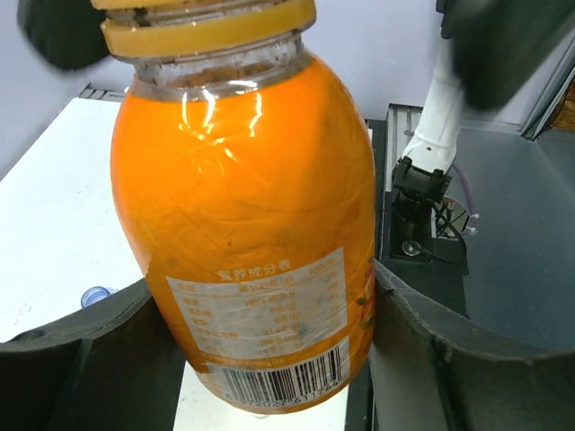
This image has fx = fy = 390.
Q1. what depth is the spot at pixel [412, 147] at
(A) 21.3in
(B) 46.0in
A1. A

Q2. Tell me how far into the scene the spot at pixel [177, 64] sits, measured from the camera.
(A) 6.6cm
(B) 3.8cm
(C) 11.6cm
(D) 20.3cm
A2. A

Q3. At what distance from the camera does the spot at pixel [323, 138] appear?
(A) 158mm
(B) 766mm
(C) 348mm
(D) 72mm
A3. D

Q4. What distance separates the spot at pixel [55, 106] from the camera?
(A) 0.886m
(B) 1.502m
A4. A

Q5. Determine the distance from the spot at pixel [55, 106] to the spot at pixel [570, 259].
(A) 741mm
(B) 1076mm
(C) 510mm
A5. B

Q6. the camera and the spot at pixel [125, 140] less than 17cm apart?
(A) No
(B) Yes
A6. B

